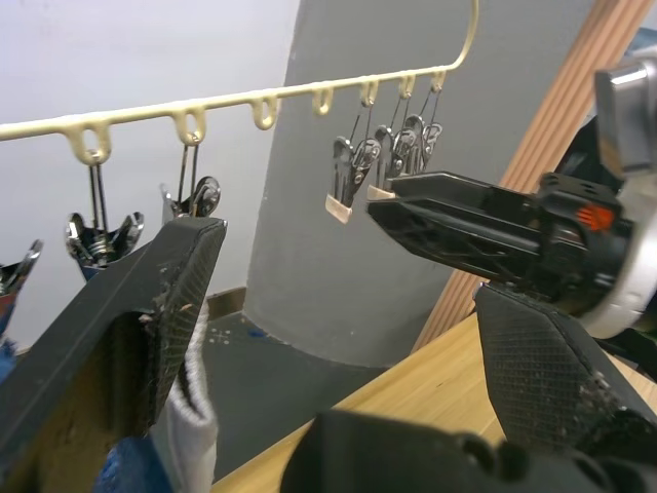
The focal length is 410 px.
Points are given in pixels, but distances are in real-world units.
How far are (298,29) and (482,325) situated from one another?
3.019 ft

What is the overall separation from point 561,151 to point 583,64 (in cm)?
9.4

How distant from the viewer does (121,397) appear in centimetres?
6.3

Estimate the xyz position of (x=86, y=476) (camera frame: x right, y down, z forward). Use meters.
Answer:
(-0.035, 0.033, 0.056)

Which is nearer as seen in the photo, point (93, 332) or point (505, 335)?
point (93, 332)

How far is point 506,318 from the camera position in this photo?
0.088m

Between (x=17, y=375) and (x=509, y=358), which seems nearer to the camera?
(x=17, y=375)

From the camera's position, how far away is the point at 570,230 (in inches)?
5.54

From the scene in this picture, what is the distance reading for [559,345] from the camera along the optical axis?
0.234ft

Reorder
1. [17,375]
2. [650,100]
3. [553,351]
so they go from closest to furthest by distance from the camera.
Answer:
[17,375] → [553,351] → [650,100]

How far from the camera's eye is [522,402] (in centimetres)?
7.8

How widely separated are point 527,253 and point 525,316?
0.067 meters

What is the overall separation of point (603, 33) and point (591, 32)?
0.012 m

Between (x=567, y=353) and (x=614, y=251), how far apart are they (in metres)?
0.087

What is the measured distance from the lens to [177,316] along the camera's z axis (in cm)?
6.8

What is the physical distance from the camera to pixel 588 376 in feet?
0.213

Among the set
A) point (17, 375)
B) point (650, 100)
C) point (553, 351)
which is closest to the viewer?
point (17, 375)

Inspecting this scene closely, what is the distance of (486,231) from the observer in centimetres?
14.6

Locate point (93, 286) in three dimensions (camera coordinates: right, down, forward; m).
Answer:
(-0.038, 0.006, 0.063)

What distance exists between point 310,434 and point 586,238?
0.438 feet

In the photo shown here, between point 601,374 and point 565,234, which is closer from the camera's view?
point 601,374

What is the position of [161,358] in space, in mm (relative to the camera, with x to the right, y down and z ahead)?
(-27, 18, 64)

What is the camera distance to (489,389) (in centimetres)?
9.0
